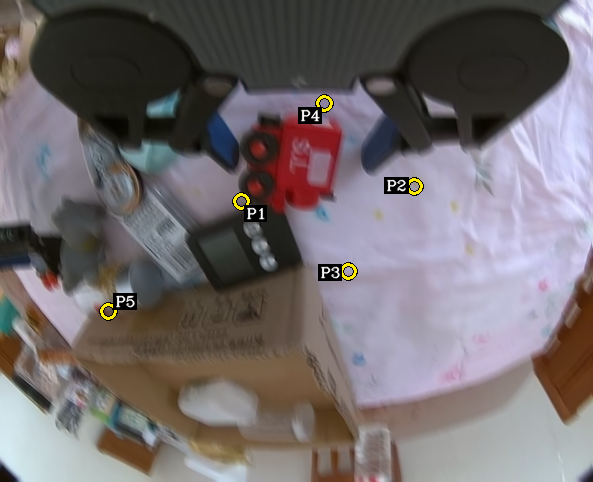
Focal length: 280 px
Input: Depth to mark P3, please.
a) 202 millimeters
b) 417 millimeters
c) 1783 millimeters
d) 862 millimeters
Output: a) 202 millimeters
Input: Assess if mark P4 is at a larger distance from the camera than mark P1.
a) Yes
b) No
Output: b) No
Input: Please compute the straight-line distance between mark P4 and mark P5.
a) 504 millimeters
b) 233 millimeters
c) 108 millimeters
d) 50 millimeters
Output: b) 233 millimeters
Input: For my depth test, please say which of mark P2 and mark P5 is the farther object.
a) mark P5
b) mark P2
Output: a) mark P5
